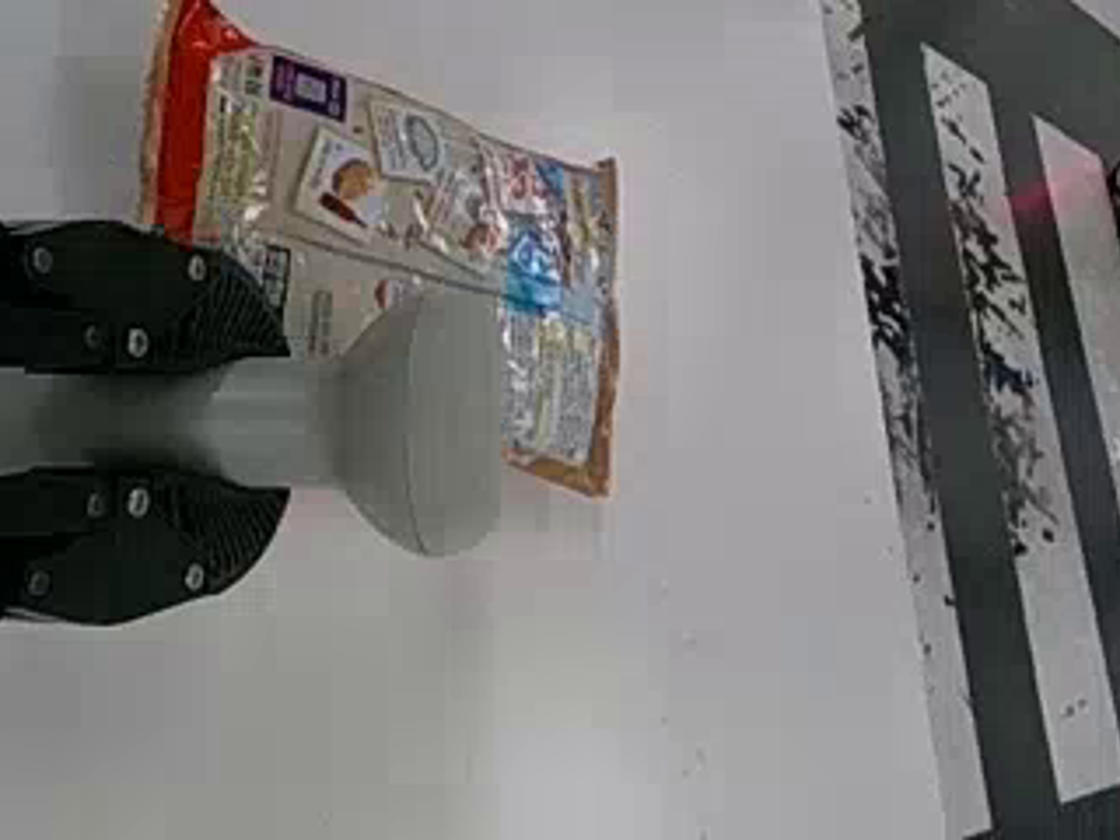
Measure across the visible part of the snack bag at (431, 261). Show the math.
Real size ≈ 20.9 cm
Opposite edges: (143, 146), (618, 336)
Size in pixels = √((618 − 143)² + (336 − 146)²) = 512 px
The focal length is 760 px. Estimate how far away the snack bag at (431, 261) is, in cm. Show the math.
Depth = focal length × real size / size in pixels = 760 × 20.9 / 512 = 31.0 cm
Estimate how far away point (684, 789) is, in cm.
37.2
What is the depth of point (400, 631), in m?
0.31
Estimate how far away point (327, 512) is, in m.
0.31
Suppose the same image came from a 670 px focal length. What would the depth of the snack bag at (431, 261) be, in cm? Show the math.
Depth = focal length × real size / size in pixels = 670 × 20.9 / 512 = 27.3 cm
